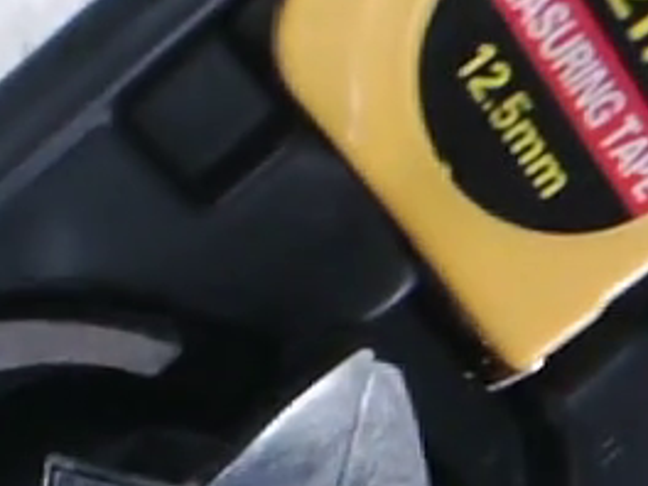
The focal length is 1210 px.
<question>Kindly provide the distance between the spot at (x=514, y=1) and the spot at (x=305, y=163). Use cm. No need to be exact. Reply in plain English.</question>
<answer>Measured point to point, the spot at (x=514, y=1) and the spot at (x=305, y=163) are 3 cm apart.</answer>
<question>Kindly provide the distance between the spot at (x=6, y=440) and the spot at (x=65, y=455). Use cm. No need to be exact. Reply in plain English.</question>
<answer>Measured point to point, the spot at (x=6, y=440) and the spot at (x=65, y=455) are 1 cm apart.</answer>
<question>Kindly provide the distance between the spot at (x=74, y=278) and the spot at (x=195, y=425). Use cm. No need to be exact. Reply in plain English.</question>
<answer>Measured point to point, the spot at (x=74, y=278) and the spot at (x=195, y=425) are 3 cm apart.</answer>
<question>Checking: how far is the spot at (x=305, y=163) from my camera right now, in cm? No need to be exact. Reply in plain English.</question>
<answer>The photo places the spot at (x=305, y=163) at a depth of 16 cm.</answer>
<question>How far into the scene is the spot at (x=65, y=455), counting from the camera, in cm? No need to be exact. Reply in plain English.</question>
<answer>The camera's distance to the spot at (x=65, y=455) comes out to 16 cm.</answer>
<question>So is the spot at (x=443, y=60) further from the camera than 10 cm, would you say? (Y/N)</question>
<answer>Y.</answer>
<question>Give me the range from the camera to the spot at (x=195, y=425). Use cm. No need to be exact. Reply in plain English.</question>
<answer>The spot at (x=195, y=425) sits 17 cm from the camera.</answer>
<question>Say the depth of the spot at (x=514, y=1). Use cm. No need to be exact. Reply in plain English.</question>
<answer>The photo places the spot at (x=514, y=1) at a depth of 16 cm.</answer>
